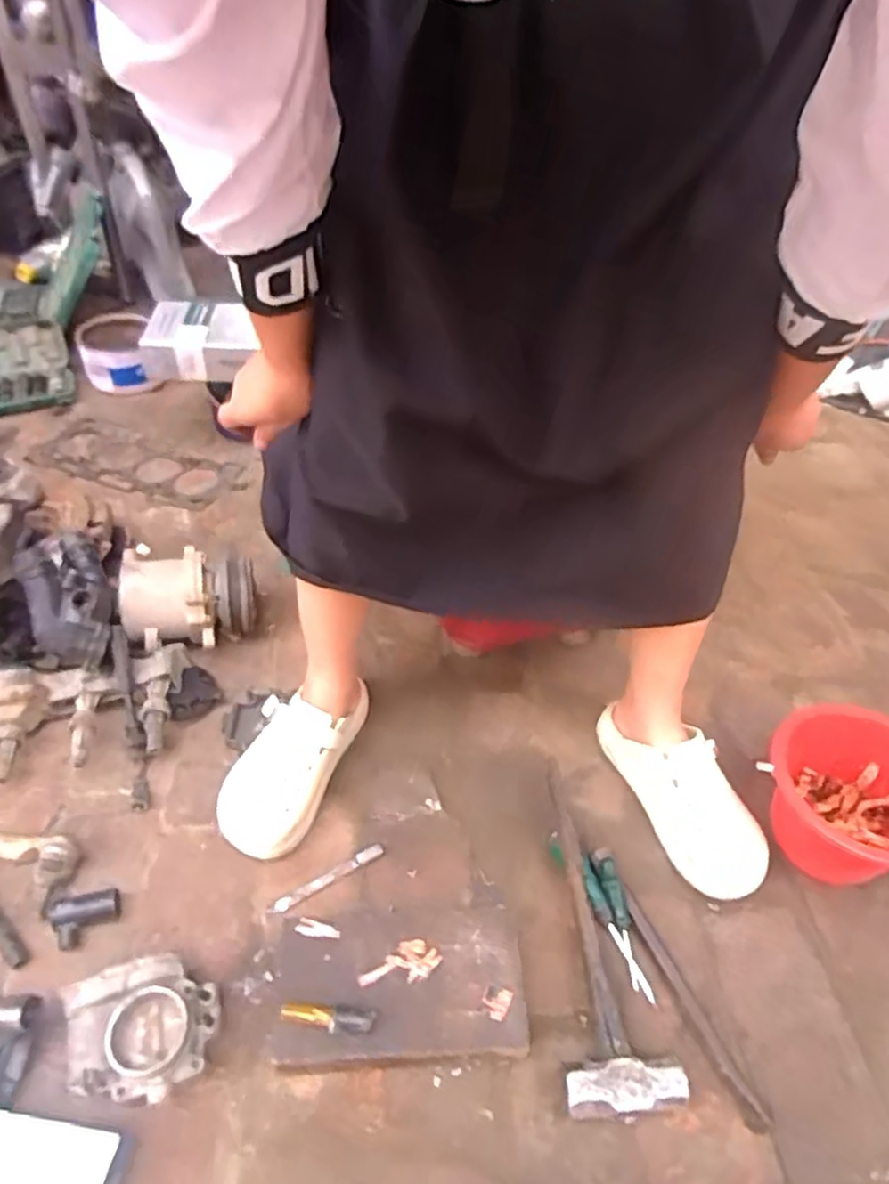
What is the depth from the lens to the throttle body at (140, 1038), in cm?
63.5
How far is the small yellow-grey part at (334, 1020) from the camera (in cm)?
61.5
